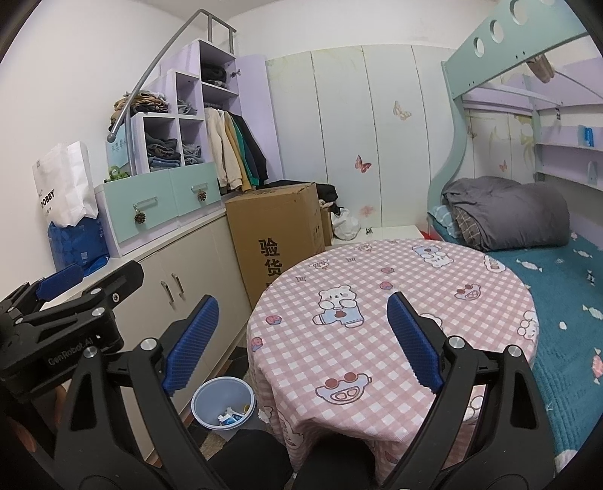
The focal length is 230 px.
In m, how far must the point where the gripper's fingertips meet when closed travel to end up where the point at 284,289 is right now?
0.377

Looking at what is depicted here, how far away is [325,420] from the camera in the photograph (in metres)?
0.194

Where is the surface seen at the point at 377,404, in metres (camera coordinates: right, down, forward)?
(0.085, 0.196, 0.201)

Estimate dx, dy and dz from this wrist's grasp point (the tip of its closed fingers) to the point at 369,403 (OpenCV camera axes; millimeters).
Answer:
(75, 160, 75)

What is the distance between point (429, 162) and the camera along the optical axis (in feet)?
4.908

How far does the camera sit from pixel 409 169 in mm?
1557

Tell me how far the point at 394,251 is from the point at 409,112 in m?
1.358

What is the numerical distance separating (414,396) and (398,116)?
172.0cm

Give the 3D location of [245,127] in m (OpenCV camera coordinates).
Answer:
(-0.420, -0.761, 1.536)

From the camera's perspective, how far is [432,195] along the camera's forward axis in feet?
5.068

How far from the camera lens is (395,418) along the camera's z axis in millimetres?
175

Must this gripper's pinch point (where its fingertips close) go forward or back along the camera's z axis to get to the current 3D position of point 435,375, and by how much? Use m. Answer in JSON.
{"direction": "back", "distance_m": 0.072}

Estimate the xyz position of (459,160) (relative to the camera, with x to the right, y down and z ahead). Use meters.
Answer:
(1.168, -0.536, 1.397)

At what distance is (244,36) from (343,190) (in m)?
1.659

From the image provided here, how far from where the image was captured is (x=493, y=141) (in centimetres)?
126.2

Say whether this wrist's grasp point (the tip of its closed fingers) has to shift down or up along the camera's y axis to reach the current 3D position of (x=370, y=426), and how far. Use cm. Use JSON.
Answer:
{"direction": "down", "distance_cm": 17.0}

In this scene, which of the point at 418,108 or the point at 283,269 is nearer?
the point at 283,269

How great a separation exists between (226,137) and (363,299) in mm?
1263

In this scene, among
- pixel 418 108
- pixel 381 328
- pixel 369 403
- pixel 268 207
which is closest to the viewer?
pixel 369 403

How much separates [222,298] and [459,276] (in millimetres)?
1102

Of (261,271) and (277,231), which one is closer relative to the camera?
(277,231)

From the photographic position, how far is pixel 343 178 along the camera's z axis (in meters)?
1.702

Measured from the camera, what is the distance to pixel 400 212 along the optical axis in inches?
65.99

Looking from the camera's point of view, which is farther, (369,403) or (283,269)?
(283,269)

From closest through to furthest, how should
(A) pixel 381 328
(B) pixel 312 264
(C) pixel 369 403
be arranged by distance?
(C) pixel 369 403 → (A) pixel 381 328 → (B) pixel 312 264

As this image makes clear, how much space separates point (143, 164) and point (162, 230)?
31.6cm

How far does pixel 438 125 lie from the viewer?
4.537 feet
